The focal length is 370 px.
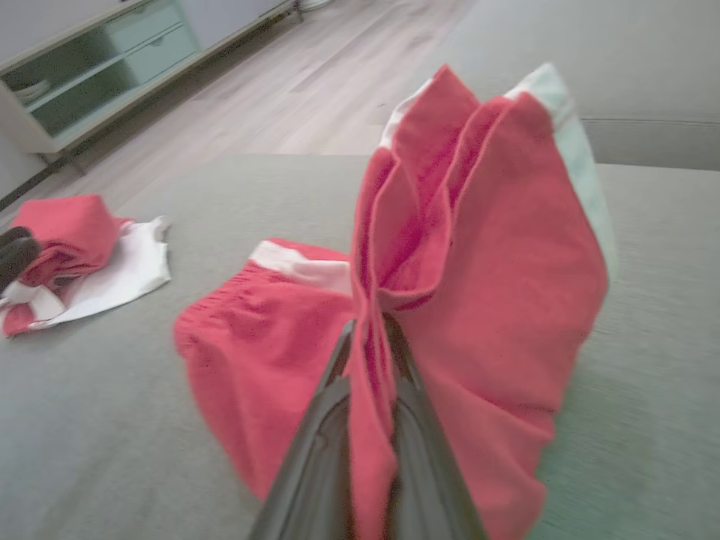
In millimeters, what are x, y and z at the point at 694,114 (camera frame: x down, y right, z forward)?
(-160, 341, 371)

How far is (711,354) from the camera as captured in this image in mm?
162

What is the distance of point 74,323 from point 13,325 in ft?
0.223

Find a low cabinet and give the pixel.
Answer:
[96,68]

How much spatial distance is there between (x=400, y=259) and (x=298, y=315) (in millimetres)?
95

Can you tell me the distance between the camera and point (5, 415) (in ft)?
0.942

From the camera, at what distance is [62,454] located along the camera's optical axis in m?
0.240

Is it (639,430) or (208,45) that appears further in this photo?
(208,45)

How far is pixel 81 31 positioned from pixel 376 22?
151.7 centimetres

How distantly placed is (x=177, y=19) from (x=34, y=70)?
2.485 ft

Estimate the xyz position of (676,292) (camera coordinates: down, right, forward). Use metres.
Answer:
(0.012, 0.168, 0.189)

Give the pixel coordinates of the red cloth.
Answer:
[470,247]

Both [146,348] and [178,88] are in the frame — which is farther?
[178,88]

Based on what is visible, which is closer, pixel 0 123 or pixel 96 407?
pixel 96 407

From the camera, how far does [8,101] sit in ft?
5.084

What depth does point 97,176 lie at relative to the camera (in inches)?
69.23

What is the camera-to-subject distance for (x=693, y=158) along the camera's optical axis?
377mm

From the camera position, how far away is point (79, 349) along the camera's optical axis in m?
0.306

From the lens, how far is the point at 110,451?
228 mm
